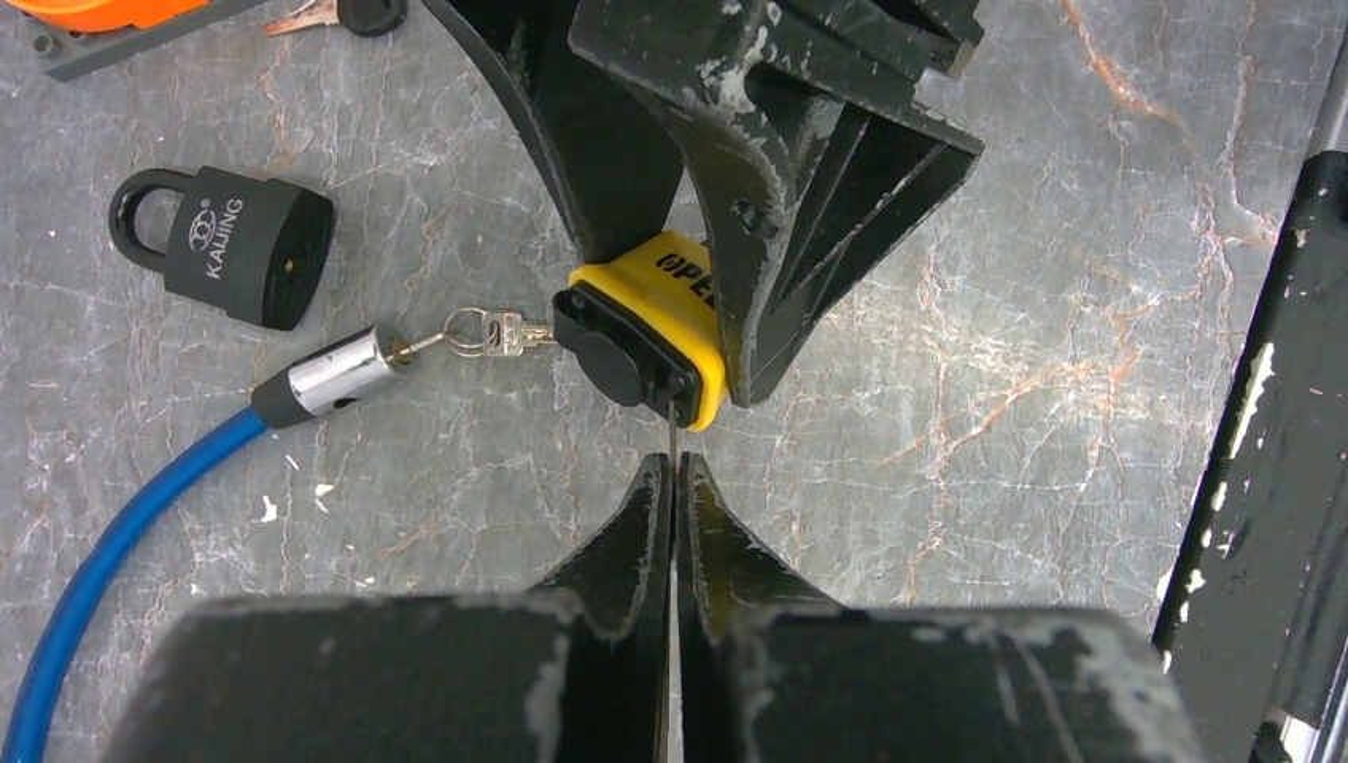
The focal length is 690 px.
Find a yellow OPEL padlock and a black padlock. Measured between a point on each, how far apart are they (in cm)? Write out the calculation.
Yellow OPEL padlock: at (633, 313), depth ≈ 16.5 cm
Black padlock: at (250, 237), depth ≈ 25.9 cm
Offset in the image plane ≈ 15.7 cm
Depth offset = 25.9 - 16.5 = 9.4 cm
Total distance = √(offset in the image plane² + depth offset²) = √(15.7² + 9.4²) = 18.3 cm
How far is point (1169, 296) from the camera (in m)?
0.26
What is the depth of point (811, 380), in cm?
27.1
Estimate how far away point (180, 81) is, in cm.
29.3
